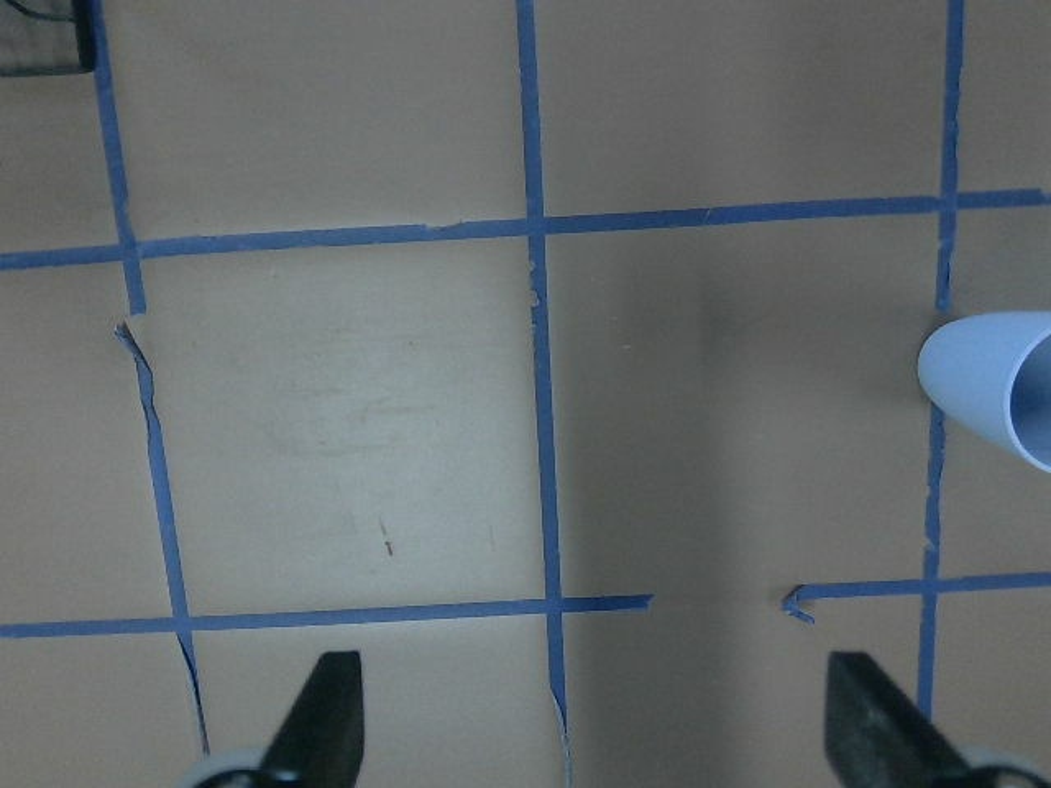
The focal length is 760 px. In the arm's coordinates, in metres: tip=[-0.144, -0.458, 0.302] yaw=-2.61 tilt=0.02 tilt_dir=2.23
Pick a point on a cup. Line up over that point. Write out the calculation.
Cup: pixel (995, 386)
Going straight down, the gripper lands at: (552, 422)
Error right in the picture ~ 0.209 m
Error up in the picture ~ 0.030 m
Picture right, in the arm's axes = (cos(yaw), sin(yaw)) = (cos(-2.61), sin(-2.61)) = (-0.862, -0.507)
Picture up, in the arm's axes = (-sin(yaw), cos(yaw)) = (0.507, -0.862)
Move = error right * picture right + error up * picture up = 0.209 * (-0.862, -0.507) + 0.030 * (0.507, -0.862) = (-0.165, -0.132) m
Target = tip + move = (-0.144, -0.458) + (-0.165, -0.132) = (-0.309, -0.590) m
Length of the move = sqrt((-0.165)**2 + (-0.132)**2) = 0.211 m
Lined up already (within 0.02 m)? 0.211 >= 0.02, so no
